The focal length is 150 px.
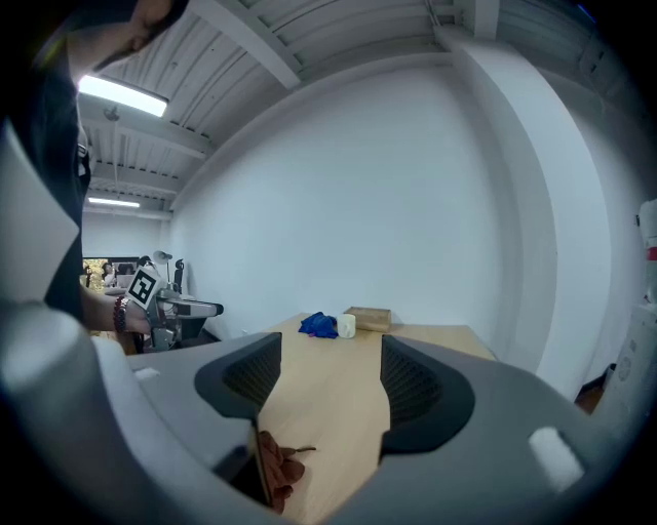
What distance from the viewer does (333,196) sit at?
954 mm

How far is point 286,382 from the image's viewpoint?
398 mm

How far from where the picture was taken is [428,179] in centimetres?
68.3

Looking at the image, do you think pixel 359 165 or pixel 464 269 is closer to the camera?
pixel 464 269

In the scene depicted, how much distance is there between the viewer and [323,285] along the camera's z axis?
1012 mm

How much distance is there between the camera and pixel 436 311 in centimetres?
70.5

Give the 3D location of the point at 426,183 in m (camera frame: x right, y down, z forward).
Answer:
(0.508, -0.408, 0.690)

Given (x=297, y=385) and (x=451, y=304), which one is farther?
(x=451, y=304)

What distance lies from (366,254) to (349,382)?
641 millimetres

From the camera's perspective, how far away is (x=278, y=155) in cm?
118.6

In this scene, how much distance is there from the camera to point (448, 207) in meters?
0.652

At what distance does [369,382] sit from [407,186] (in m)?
0.901

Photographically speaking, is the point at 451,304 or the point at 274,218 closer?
the point at 451,304

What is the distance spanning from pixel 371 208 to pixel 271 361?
88.5 centimetres

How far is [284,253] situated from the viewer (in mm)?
1185

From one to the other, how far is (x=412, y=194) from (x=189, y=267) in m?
3.621

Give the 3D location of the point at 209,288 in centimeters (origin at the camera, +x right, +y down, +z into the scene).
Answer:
(-184.8, 43.8, 202.1)
